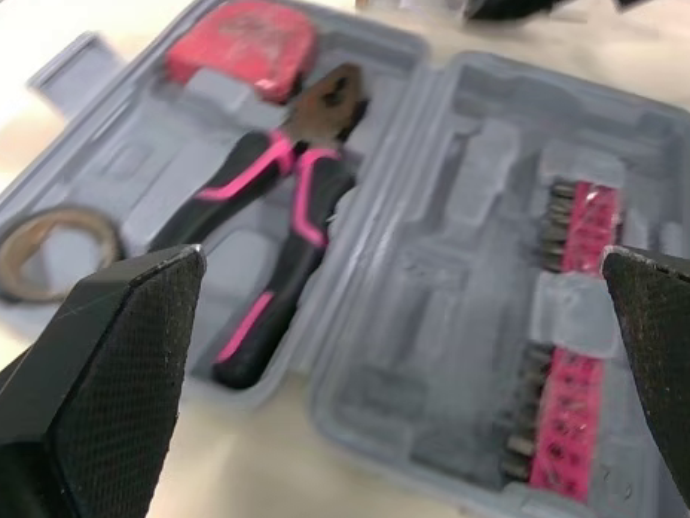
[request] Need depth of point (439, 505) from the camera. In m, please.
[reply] 0.175
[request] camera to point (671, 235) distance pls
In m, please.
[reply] 0.226
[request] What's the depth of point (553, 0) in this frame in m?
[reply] 0.288
